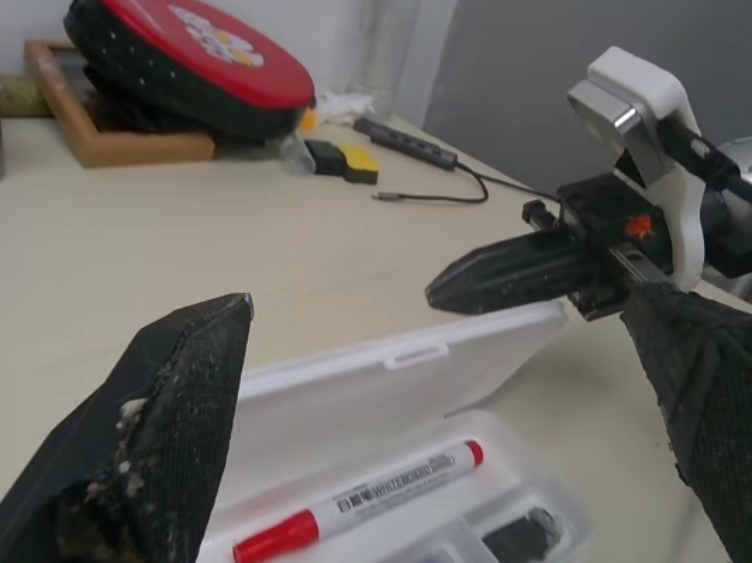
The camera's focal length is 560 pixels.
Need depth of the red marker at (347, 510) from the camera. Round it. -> 25 cm
